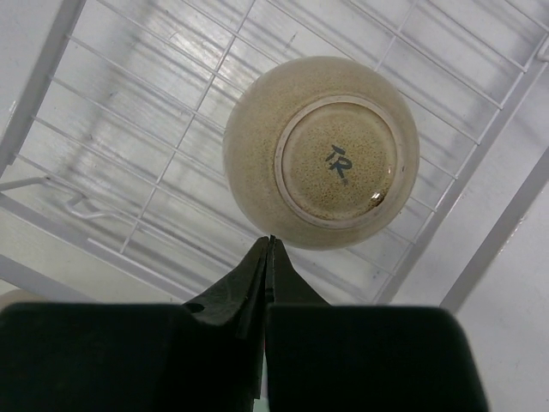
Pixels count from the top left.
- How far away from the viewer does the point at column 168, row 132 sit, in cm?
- I'd say 24.9 cm.
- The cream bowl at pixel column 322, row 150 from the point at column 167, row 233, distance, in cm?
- About 16.8 cm.
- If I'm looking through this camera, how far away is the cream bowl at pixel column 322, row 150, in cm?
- Looks like 14.3 cm.
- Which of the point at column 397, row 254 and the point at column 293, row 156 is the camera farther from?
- The point at column 397, row 254, I'd say.
